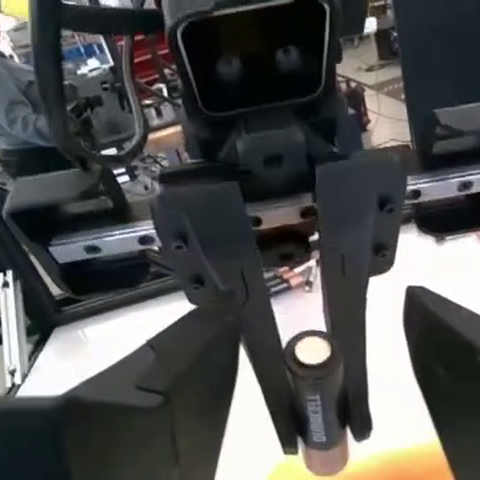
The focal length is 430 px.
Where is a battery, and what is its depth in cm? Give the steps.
Pixel: (312, 355)
Edges: (297, 406), (342, 398)
Span in pixels = √((342 − 297)² + (406 − 398)²) = 46 px
Physical span ≈ 1.1 cm
Distance = focal length × physical span / span in pixels = 430 × 1.1 / 46 = 10.3 cm
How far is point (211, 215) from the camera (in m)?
0.135
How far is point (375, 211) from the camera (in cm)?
13.8
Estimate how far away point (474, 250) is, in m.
0.521
